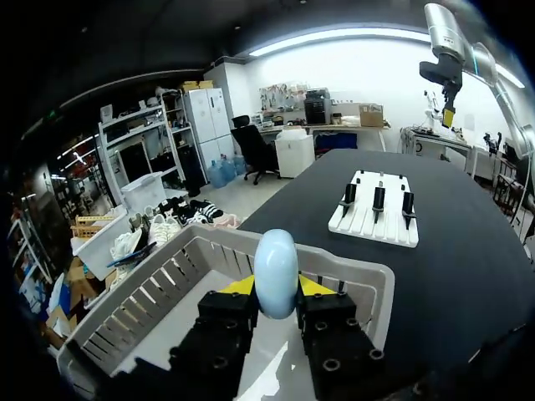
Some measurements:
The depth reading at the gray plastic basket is 23.0 centimeters.
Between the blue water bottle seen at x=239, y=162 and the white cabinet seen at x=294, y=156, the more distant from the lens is the blue water bottle.
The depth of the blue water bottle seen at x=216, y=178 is 279.4 centimeters.
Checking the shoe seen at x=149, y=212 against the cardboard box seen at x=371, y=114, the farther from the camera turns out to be the cardboard box.
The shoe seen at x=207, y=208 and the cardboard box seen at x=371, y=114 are 240.4 centimeters apart.
